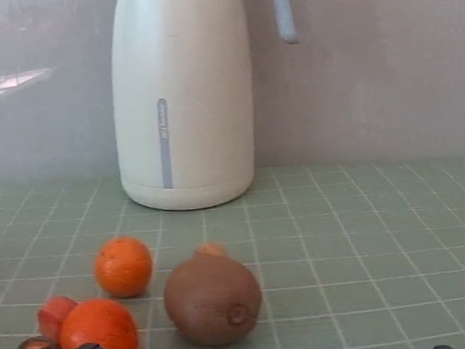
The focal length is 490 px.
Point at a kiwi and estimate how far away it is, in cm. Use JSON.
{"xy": [211, 298], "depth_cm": 24.2}
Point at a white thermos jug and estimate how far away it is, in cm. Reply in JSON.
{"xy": [182, 42], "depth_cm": 36.3}
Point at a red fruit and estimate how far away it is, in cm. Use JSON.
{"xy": [57, 307], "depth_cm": 24.4}
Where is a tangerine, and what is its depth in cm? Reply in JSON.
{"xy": [101, 322], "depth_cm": 22.0}
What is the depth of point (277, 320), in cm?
28.3
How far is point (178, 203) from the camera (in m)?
0.412
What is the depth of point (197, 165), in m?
0.401
